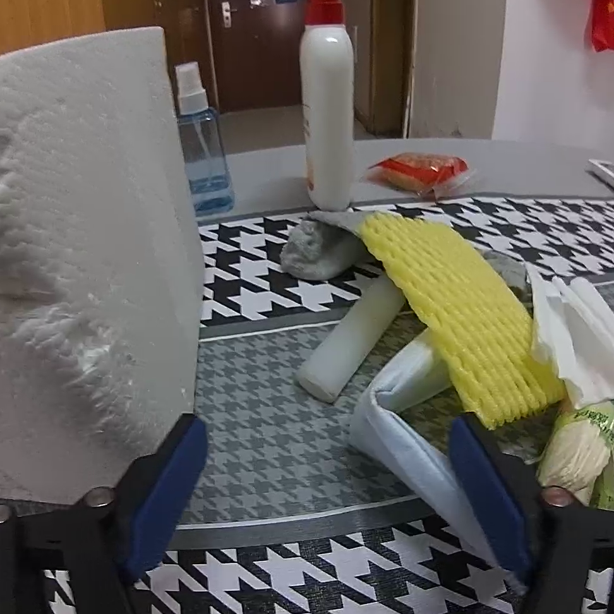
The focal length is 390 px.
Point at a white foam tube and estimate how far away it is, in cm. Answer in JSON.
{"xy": [356, 342], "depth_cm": 19.3}
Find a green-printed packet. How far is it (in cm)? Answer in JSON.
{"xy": [577, 455], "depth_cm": 11.0}
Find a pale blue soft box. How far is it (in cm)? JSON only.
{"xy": [388, 430], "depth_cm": 11.7}
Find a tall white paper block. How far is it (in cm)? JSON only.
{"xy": [9, 266], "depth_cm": 5.8}
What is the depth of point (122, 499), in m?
0.07
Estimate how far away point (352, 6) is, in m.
2.43
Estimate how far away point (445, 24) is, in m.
1.26
